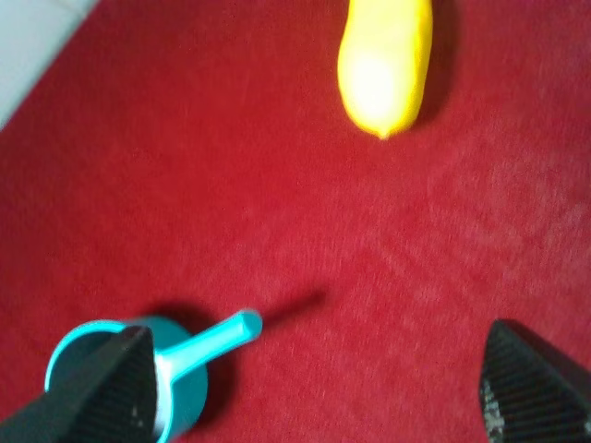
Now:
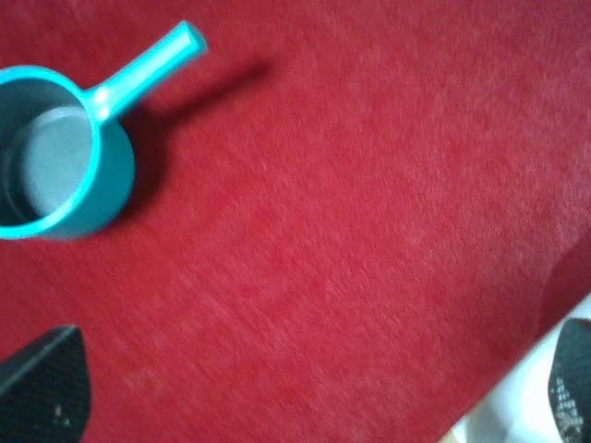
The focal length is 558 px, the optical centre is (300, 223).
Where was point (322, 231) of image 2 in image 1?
out of view
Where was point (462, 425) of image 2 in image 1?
out of view
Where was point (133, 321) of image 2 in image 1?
out of view
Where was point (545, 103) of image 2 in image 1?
out of view
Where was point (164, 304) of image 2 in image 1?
out of view
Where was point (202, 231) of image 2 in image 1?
out of view
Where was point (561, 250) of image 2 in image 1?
out of view
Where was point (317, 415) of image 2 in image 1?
out of view
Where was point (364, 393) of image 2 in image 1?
out of view
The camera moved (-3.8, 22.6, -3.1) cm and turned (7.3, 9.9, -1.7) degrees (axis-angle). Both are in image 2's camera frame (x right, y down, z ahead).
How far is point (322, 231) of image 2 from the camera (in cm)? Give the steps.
Same point in image 1: out of view, so can't triangulate
Estimated depth ≈ 39.4 cm
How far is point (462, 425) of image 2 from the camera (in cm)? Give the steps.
Same point in image 1: out of view, so can't triangulate
Estimated depth ≈ 36.4 cm
